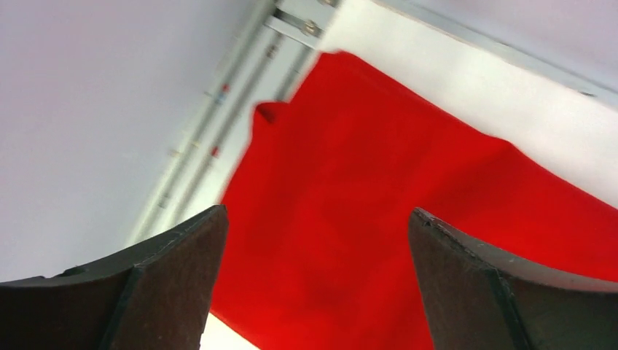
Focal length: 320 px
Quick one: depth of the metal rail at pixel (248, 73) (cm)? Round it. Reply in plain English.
The z-distance from the camera to the metal rail at pixel (248, 73) is 28 centimetres.

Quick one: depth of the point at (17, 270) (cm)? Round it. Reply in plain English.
The z-distance from the camera to the point at (17, 270) is 24 centimetres.

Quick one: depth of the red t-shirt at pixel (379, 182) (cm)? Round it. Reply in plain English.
The z-distance from the camera to the red t-shirt at pixel (379, 182) is 24 centimetres.

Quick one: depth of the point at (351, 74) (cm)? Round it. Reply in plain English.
The z-distance from the camera to the point at (351, 74) is 24 centimetres.

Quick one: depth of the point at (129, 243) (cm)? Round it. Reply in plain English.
The z-distance from the camera to the point at (129, 243) is 30 centimetres.

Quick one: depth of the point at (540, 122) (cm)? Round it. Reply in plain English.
The z-distance from the camera to the point at (540, 122) is 22 centimetres.

